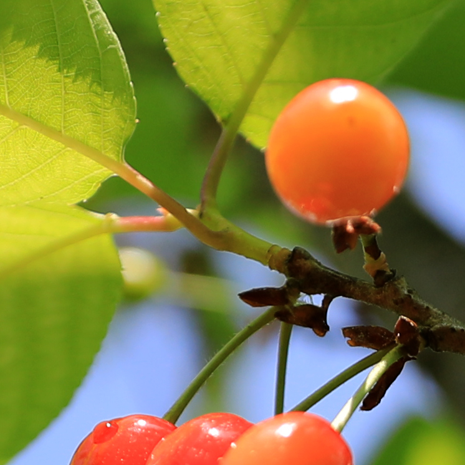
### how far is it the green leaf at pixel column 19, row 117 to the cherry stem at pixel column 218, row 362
0.045 m.

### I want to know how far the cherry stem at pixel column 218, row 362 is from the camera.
0.251 m.

